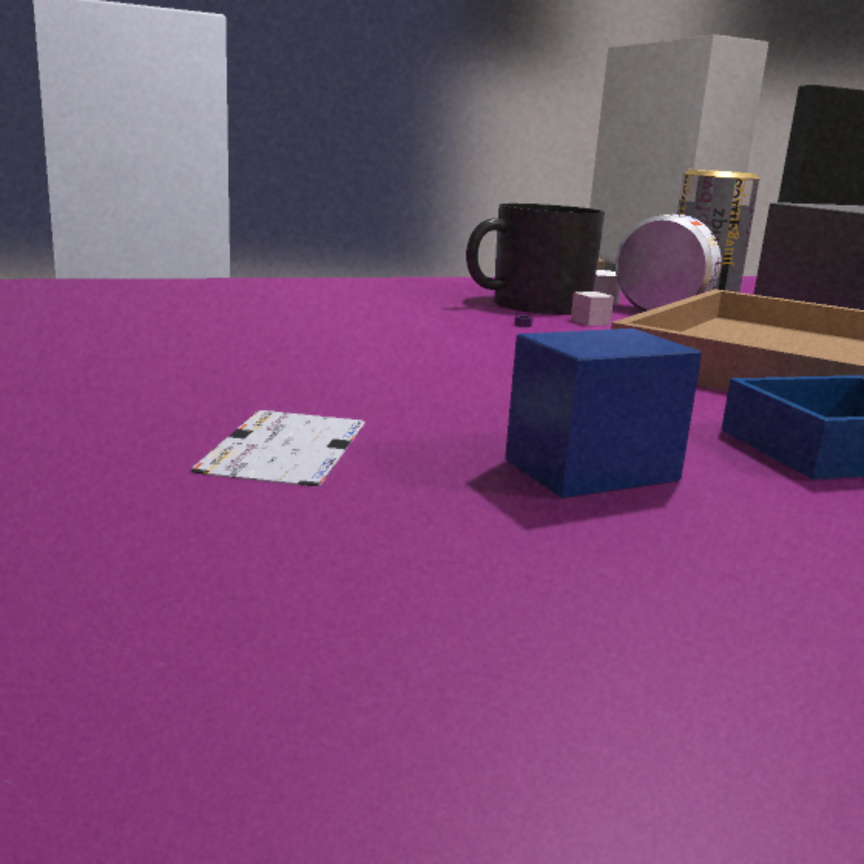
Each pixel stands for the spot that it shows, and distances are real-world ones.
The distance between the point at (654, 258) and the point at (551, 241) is 9.8 centimetres.
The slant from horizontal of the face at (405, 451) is 0°.
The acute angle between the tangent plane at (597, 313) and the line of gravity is 1°.
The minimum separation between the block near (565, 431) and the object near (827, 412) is 6.1 centimetres.
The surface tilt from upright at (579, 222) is 1°.
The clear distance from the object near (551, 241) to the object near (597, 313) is 2.0 centimetres.
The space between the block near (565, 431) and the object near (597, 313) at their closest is 29.7 centimetres.
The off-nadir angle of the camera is 71°.
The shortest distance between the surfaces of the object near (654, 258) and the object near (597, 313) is 6.0 centimetres.
